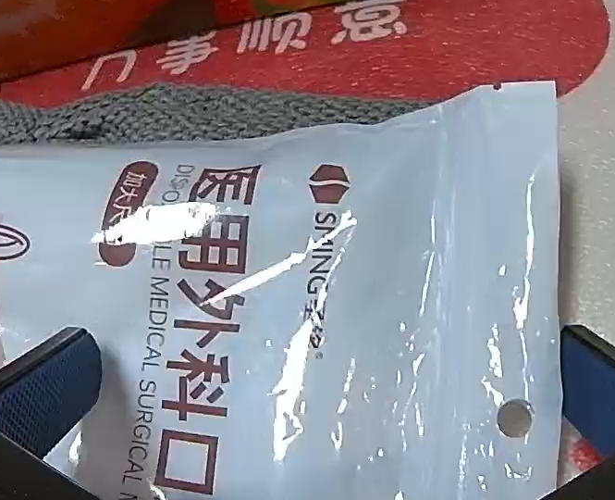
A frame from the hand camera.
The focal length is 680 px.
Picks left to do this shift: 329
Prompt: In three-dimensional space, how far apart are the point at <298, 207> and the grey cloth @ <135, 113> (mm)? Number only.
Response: 81

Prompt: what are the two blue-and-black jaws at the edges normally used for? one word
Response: Gripping

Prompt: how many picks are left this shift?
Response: 329 picks

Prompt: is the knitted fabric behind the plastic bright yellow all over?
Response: No, the knitted fabric is grey.

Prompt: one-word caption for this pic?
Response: Packaging

